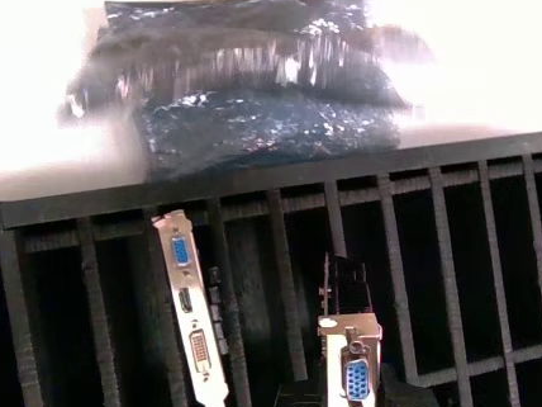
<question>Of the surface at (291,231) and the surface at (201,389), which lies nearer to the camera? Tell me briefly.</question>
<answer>The surface at (201,389) is nearer.</answer>
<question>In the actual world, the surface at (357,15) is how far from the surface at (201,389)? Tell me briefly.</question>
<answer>Around 32.4 cm.</answer>
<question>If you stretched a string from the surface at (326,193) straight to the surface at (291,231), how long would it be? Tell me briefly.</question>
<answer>Around 5.1 cm.</answer>
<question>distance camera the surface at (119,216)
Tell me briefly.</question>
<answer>That's 32.2 cm.</answer>
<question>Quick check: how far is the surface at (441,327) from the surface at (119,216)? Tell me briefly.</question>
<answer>It's about 23.7 cm.</answer>
